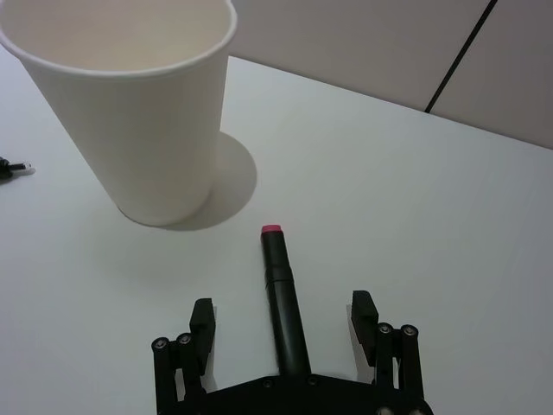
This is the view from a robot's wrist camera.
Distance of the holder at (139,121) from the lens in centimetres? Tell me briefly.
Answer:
13.2 cm from the camera.
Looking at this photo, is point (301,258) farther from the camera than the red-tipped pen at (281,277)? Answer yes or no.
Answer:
Yes.
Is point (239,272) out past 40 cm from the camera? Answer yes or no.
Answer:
No.
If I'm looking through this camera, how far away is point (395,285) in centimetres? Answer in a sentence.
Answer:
Its depth is about 21.5 cm.
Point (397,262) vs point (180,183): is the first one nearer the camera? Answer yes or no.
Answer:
No.
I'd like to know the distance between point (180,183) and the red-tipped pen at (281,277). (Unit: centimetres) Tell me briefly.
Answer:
Roughly 7.4 cm in a straight line.
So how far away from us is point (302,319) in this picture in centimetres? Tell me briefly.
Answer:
About 19.7 cm from the camera.
